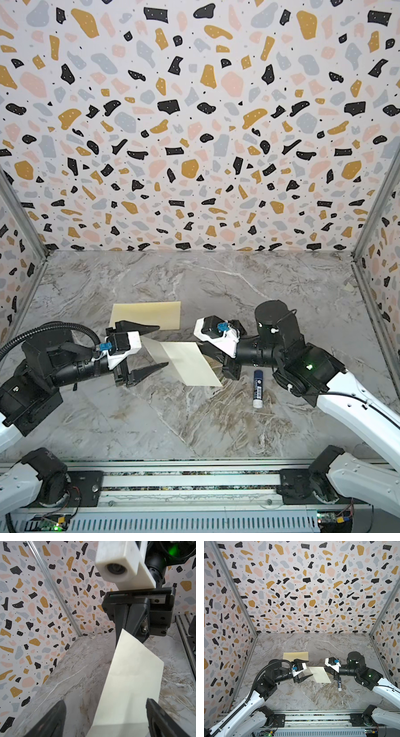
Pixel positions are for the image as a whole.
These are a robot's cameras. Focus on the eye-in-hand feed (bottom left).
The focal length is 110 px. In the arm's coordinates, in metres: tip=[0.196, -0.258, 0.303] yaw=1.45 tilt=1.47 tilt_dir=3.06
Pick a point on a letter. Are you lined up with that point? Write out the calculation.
Letter: at (131, 670)
Where the gripper would land if lowered straight down: (115, 724)
Error right in the image ≈ 0.029 m
Error up in the image ≈ 0.042 m
Image right, in the arm's axes = (cos(yaw), sin(yaw)) = (cos(1.45), sin(1.45)) = (0.121, 0.993)
Image up, in the arm's axes = (-sin(yaw), cos(yaw)) = (-0.993, 0.121)
Move = error right × image right + error up × image up = 0.029 × (0.121, 0.993) + 0.042 × (-0.993, 0.121) = (-0.038, 0.034) m
Goal = tip + move = (0.196, -0.258) + (-0.038, 0.034) = (0.158, -0.224) m
Distance to move = √((-0.038)² + 0.034²) = 0.051 m
Lined up (within 0.02 m)? 0.051 ≥ 0.02, so no
